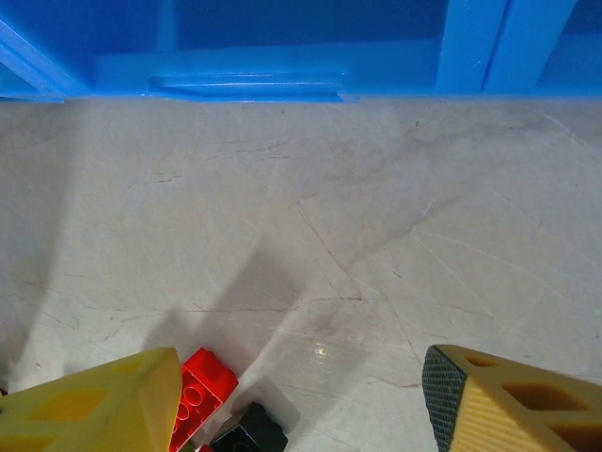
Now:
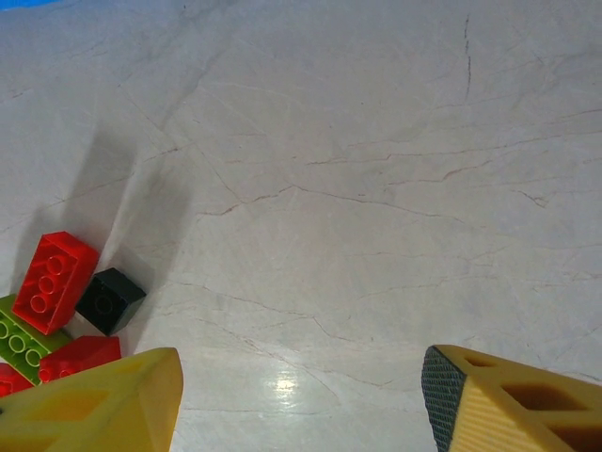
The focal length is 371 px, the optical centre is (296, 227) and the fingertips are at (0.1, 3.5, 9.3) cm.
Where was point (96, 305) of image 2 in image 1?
[234, 449]
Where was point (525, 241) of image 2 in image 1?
out of view
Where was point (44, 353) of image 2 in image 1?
out of view
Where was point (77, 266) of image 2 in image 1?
[219, 406]
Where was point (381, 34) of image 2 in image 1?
out of view
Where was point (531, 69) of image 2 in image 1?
out of view
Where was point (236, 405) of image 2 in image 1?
out of view
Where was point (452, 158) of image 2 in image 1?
out of view
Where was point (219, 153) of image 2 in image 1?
[419, 320]
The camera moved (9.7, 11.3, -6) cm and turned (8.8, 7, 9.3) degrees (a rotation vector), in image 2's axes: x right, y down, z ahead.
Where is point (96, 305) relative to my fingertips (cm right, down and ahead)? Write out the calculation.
Match in image 1: (234, 449)
Lens distortion: small
Corrected for the turn = (234, 449) rotated by (-8.8, -7, -9.3) degrees = (224, 554)
Shift in y = 554 - 305 = 249 px
Pixels from centre = 554 - 227 = 327 px
Depth = (focal length * move down - pixels from centre * move ahead) / shift = (371 * 11.3 - 327 * (-6)) / 249 = (4192.3 - (-1962)) / 249 = 6154.3 / 249 = 24.7 cm
Right of the camera: about -13.5 cm
Down from the camera: about 5.3 cm
From the fingertips = (right, down, depth) - fingertips = (-13.5, 5.3, 24.7) - (0.1, 3.5, 9.3) = (-13.6, 1.8, 15.4) cm
Between the fingers? no
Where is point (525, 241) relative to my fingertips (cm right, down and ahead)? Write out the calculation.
Match in image 1: out of view, so can't triangulate
Depth: about 21.4 cm
Right of the camera: about 13.4 cm
Down from the camera: about 0.8 cm
From the fingertips = (right, down, depth) - fingertips = (13.4, 0.8, 21.4) - (0.1, 3.5, 9.3) = (13.3, -2.7, 12.1) cm
Between the fingers? no
